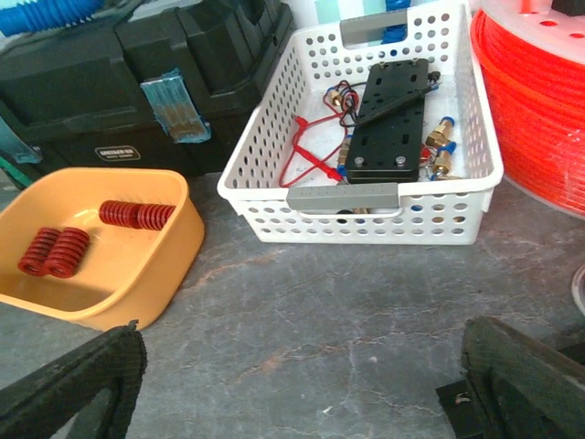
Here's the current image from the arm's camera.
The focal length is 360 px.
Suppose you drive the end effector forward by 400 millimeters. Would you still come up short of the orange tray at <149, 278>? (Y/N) N.
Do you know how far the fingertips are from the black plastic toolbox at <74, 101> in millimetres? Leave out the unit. 390
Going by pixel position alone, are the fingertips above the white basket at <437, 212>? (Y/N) N.
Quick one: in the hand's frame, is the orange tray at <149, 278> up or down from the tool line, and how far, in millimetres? 106 down
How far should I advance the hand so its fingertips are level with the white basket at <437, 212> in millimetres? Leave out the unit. 161
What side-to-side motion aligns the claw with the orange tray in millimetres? 121 left
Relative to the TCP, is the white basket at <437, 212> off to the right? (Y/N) Y.
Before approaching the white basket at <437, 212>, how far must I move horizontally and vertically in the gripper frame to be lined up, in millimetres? 102 right / 39 down
